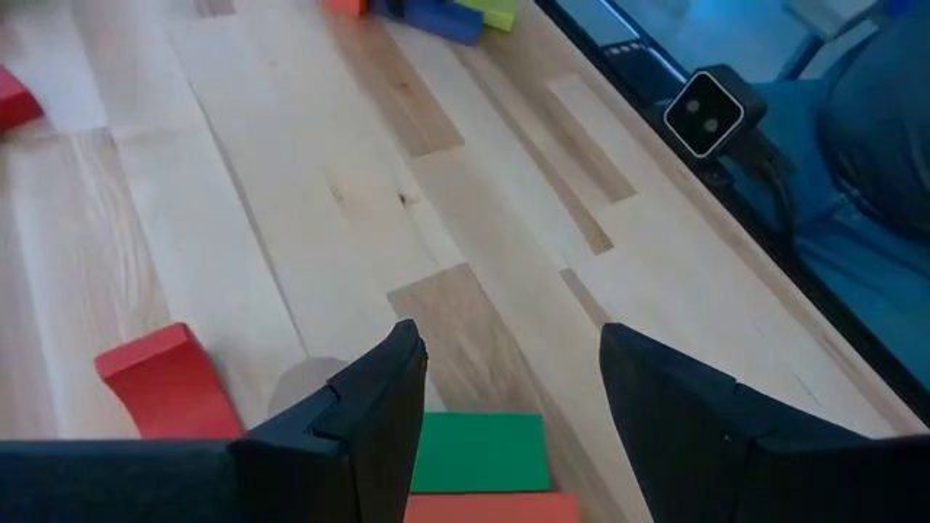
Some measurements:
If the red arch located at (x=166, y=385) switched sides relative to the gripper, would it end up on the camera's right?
yes
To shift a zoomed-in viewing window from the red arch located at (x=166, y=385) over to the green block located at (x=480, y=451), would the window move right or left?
right
